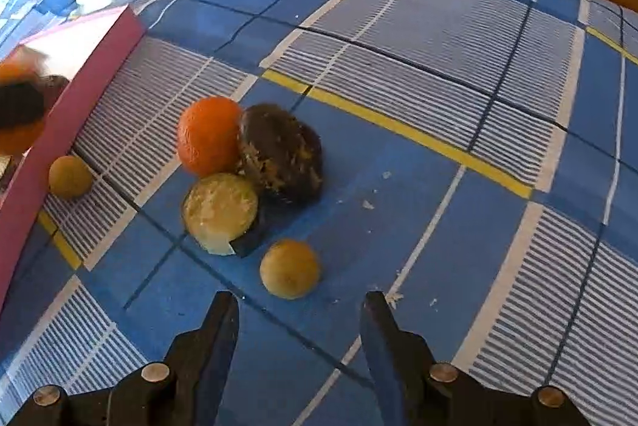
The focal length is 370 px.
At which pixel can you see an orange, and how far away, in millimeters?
(12, 136), 108 millimetres
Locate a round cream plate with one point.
I can't tell, because I don't see any round cream plate.
